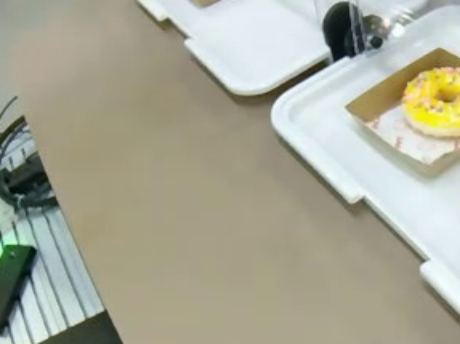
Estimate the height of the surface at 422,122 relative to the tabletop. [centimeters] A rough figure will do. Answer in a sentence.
The surface at 422,122 is 3cm above the tabletop.

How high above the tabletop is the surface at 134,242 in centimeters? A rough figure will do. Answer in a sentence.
Relative to the tabletop, the height of the surface at 134,242 is 0cm.

